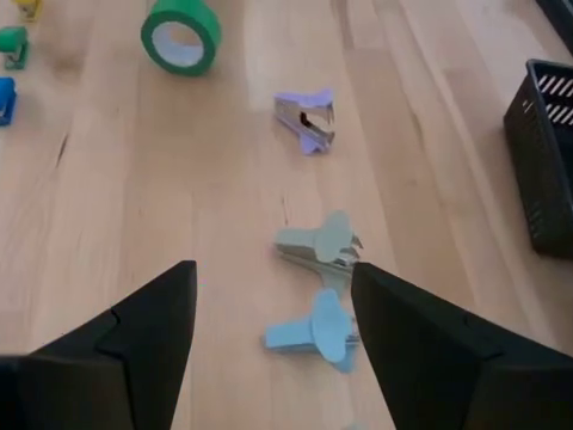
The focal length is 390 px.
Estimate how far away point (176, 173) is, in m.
0.287
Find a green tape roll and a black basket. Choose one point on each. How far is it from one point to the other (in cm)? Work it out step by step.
Green tape roll: pixel (182, 59), depth ≈ 32.5 cm
Black basket: pixel (564, 117), depth ≈ 32.6 cm
Difference across the image ≈ 32.8 cm
Depth difference = 32.6 - 32.5 = 0.1 cm
Straight-line distance = √(difference across the image² + depth difference²) = √(32.8² + 0.1²) = 32.8 cm
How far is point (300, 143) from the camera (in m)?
0.307
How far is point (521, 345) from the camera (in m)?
0.062
